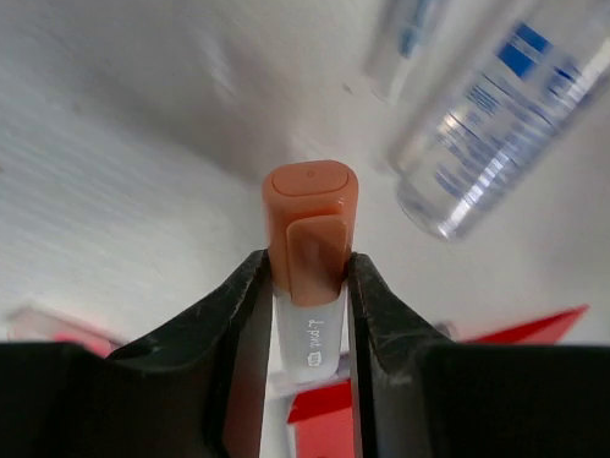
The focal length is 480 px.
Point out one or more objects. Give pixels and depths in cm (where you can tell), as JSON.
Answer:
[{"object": "orange-capped pen", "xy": [311, 222], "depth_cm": 11.9}, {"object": "clear blue-capped bottle", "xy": [522, 93]}]

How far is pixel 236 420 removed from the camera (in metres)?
0.09

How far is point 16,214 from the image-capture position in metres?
0.15

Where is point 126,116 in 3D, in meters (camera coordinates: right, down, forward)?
(-0.048, -0.030, 0.130)

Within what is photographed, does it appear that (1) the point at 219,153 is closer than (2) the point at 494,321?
Yes

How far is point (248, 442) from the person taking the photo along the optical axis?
10.0 cm

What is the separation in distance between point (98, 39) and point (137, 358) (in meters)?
0.08

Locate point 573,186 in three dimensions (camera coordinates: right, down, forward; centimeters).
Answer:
(12.8, -2.0, 22.0)

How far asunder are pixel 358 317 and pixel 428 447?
0.177 ft

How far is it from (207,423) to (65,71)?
9.1 centimetres

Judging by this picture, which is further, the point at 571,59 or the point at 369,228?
the point at 369,228

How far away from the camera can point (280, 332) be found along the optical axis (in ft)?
0.56

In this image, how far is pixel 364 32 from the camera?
0.13 metres

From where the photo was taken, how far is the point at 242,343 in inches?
3.58

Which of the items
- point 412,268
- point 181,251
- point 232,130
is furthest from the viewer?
point 412,268

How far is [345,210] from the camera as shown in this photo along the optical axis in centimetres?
12.2

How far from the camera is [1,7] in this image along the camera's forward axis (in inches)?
4.01

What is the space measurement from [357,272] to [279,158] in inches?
2.09
